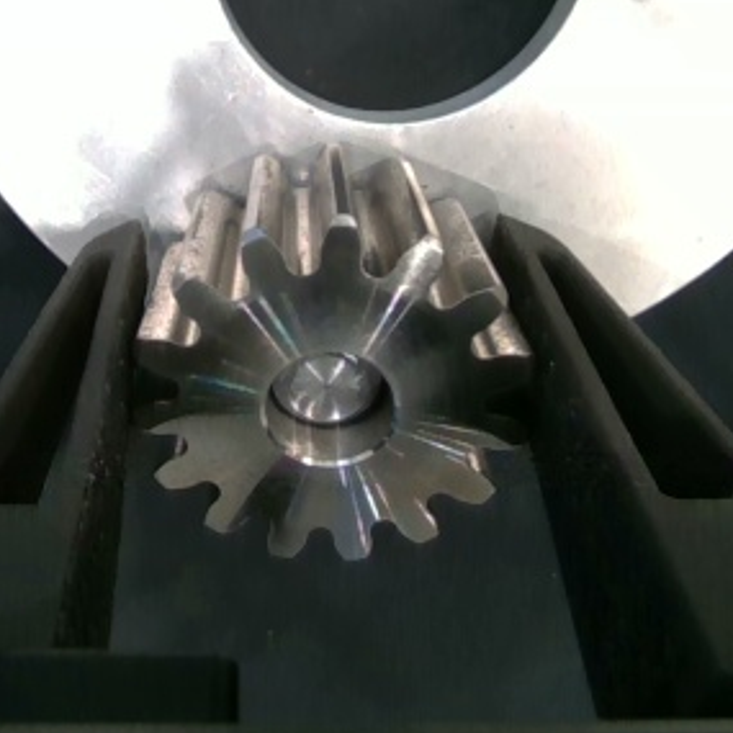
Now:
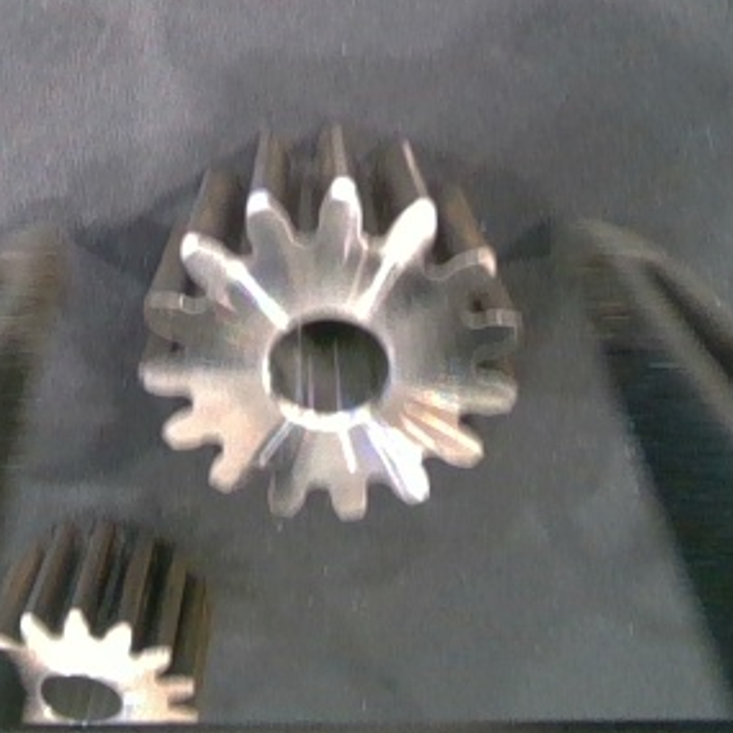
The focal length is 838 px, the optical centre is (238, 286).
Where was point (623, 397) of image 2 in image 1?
on the gripper
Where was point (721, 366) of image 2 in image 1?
on the gripper
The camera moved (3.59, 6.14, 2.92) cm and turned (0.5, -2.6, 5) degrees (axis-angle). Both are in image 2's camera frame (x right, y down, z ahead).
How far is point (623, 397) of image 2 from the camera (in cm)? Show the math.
Match in image 1: it moves with the camera, so can't triangulate
Estimated depth: about 10.4 cm
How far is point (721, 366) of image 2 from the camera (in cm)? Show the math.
Match in image 1: it moves with the camera, so can't triangulate
Estimated depth: about 9.5 cm
